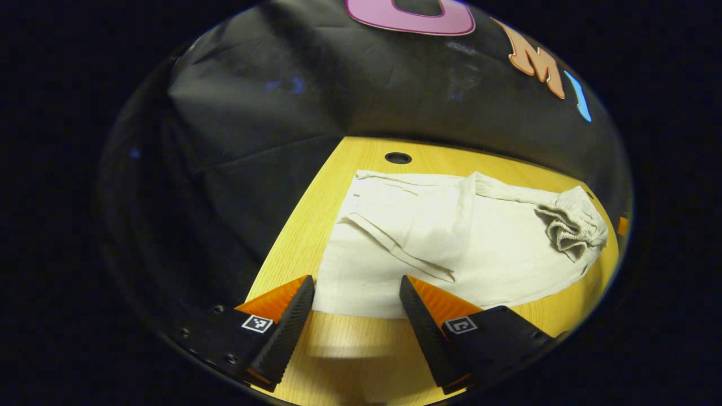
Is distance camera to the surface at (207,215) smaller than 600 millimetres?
Yes.
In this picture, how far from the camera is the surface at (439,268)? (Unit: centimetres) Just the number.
15.0
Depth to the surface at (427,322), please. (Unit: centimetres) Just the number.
7.4
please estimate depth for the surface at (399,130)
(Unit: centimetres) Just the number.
40.4
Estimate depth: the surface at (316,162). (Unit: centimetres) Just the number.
44.7
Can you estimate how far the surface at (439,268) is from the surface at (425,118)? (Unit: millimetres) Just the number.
386
